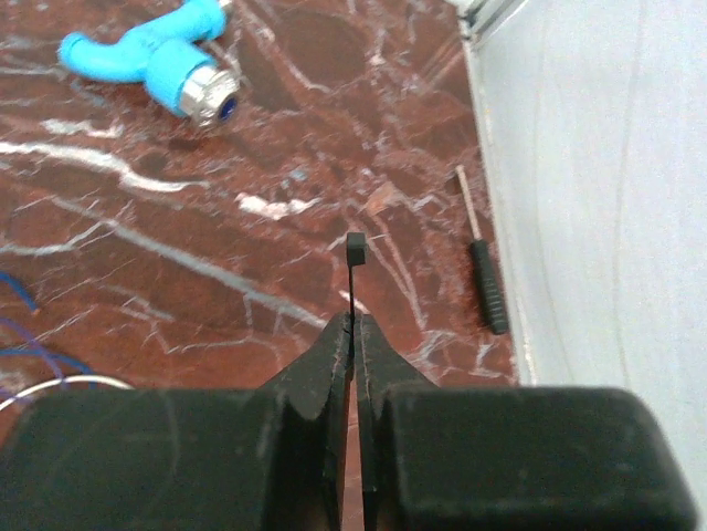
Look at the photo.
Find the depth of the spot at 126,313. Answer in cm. 21.5cm
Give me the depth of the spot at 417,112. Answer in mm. 369mm
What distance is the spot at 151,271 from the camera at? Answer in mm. 227mm
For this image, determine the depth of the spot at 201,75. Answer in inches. 9.3in
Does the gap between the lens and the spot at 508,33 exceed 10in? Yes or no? yes
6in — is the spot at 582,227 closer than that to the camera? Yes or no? no
